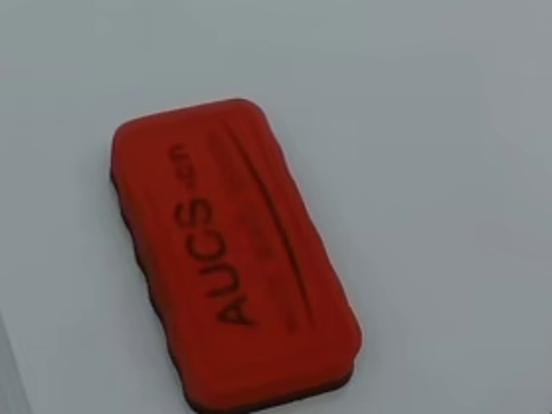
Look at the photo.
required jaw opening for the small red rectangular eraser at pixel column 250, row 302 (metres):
0.051
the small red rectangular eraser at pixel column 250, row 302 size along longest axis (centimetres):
9.4
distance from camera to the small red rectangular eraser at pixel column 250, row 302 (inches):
13.4
